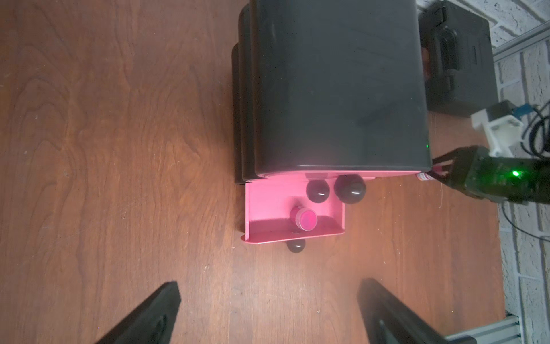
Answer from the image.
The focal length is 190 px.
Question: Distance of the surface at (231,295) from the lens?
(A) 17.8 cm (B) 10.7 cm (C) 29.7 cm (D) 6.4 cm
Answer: C

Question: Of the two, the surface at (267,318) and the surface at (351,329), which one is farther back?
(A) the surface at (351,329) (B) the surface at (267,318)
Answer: A

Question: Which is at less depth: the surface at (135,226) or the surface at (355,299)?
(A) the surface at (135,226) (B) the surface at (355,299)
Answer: A

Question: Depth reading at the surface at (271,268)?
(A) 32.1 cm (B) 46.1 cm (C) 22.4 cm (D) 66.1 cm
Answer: A

